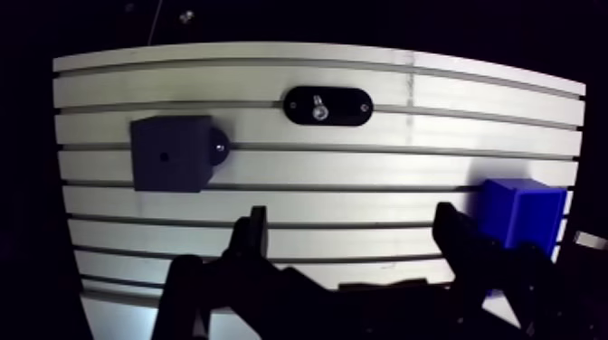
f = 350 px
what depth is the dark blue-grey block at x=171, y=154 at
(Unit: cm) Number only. 33.9
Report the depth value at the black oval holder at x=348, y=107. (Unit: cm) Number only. 38.9
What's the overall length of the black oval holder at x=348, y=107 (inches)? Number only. 4.2
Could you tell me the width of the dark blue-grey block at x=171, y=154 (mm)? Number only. 78
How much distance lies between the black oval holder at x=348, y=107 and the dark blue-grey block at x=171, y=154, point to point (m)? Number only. 0.202
